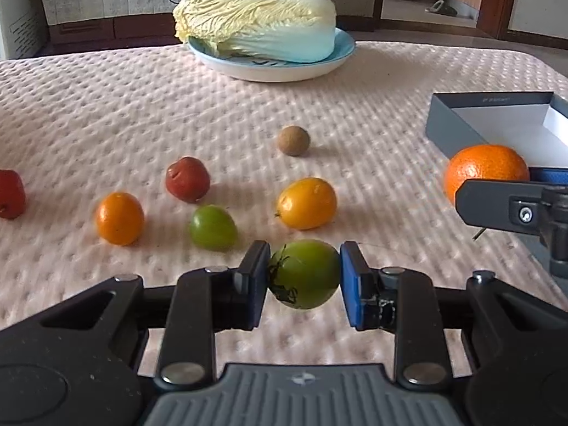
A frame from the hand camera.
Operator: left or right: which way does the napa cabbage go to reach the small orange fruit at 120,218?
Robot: left
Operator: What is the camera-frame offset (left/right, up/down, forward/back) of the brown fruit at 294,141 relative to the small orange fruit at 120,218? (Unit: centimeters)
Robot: 10.1 right, 4.8 up and 9.8 forward
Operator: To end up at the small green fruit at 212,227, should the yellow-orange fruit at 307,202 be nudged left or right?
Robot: left
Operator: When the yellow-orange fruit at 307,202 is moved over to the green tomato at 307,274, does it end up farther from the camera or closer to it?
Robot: closer
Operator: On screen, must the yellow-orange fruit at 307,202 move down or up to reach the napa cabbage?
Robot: up
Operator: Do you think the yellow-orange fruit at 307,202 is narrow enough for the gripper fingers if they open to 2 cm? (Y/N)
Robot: N.
